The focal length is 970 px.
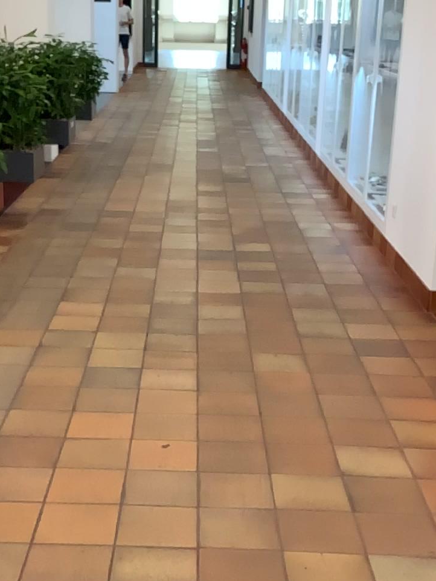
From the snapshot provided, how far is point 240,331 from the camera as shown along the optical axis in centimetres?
487

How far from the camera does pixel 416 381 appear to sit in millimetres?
4306

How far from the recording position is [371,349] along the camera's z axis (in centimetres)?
468

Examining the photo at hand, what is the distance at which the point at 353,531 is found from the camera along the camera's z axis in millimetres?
3046

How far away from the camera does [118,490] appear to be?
3.26 meters

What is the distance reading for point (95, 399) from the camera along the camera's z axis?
3.99 metres

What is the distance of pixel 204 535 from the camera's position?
118 inches

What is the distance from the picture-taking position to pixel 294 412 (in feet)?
12.9
